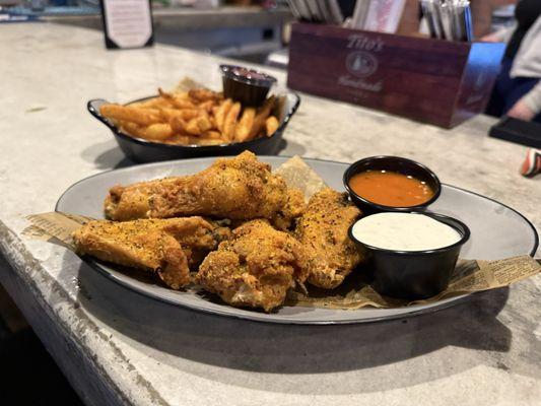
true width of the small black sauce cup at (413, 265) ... 7 cm
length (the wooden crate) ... 25 cm
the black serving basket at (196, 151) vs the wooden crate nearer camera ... The black serving basket
